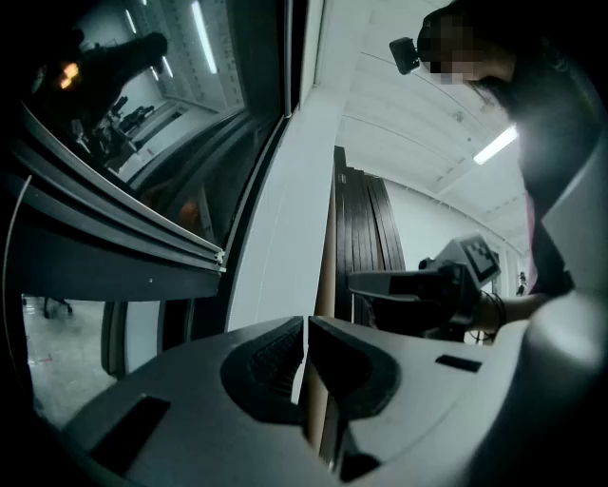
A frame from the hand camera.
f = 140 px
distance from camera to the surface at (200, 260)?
10.6 inches
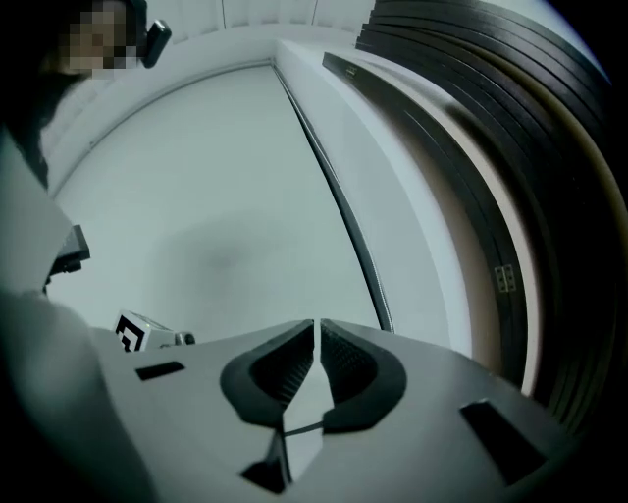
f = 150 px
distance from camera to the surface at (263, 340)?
2.7 inches
